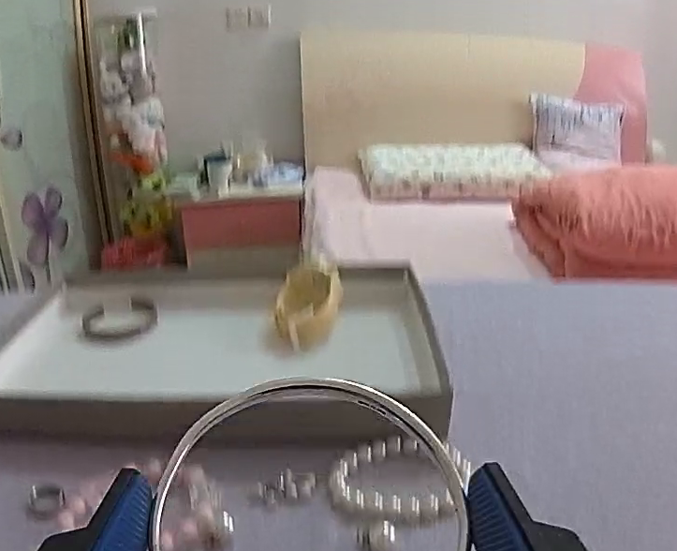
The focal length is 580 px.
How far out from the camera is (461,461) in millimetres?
310

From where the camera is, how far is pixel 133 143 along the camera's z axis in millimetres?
2082

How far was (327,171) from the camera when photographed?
2.267 meters

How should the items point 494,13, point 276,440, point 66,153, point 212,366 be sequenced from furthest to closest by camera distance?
point 494,13
point 66,153
point 212,366
point 276,440

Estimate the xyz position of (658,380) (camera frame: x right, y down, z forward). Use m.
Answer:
(0.238, 0.072, 0.376)

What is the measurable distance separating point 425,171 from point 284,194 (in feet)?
1.642

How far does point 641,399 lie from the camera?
0.357 m

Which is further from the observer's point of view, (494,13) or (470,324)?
(494,13)

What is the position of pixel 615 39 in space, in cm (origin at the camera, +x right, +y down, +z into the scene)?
(121.5, -105.3, 218.7)

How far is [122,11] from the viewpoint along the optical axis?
2.083 m

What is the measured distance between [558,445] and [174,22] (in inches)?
89.18

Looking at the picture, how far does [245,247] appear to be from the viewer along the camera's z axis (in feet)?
6.886

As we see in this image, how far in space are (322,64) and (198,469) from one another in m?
2.079

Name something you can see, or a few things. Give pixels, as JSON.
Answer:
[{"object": "thin silver metal bangle", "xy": [313, 530]}, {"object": "shallow grey tray", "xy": [430, 338]}]

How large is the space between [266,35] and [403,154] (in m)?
0.729

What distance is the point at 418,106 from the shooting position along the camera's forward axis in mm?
2215

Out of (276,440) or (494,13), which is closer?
(276,440)

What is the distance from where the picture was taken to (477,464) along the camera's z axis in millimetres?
306
